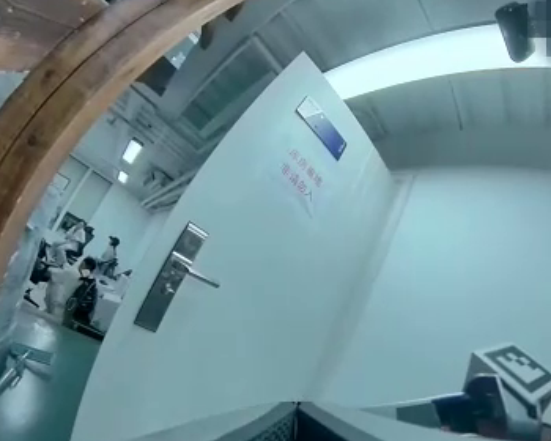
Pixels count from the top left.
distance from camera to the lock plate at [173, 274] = 0.69 m
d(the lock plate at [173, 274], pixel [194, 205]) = 0.22 m
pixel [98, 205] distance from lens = 4.03 m
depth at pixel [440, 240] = 1.01 m
